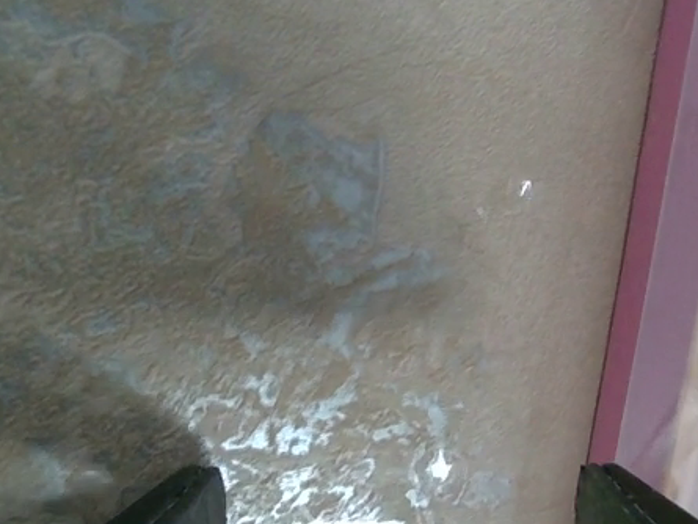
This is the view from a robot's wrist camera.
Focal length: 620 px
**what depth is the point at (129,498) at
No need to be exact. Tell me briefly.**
Seen from the camera, the point at (129,498) lies at a depth of 9 cm.

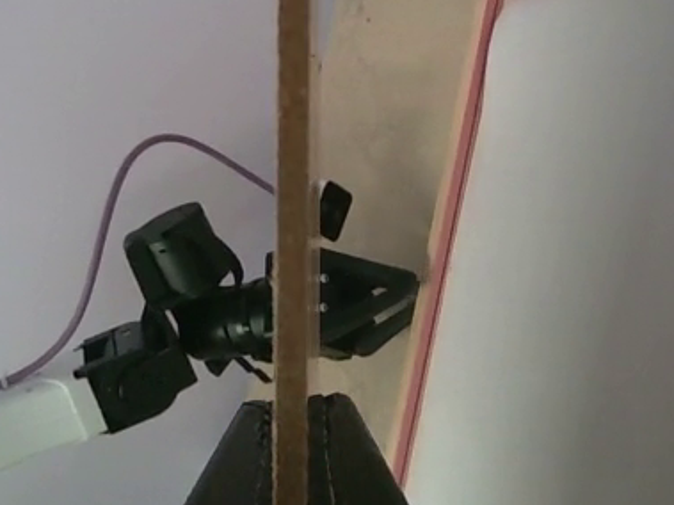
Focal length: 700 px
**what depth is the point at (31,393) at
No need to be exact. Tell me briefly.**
Seen from the camera, the point at (31,393) lies at a depth of 46 cm.

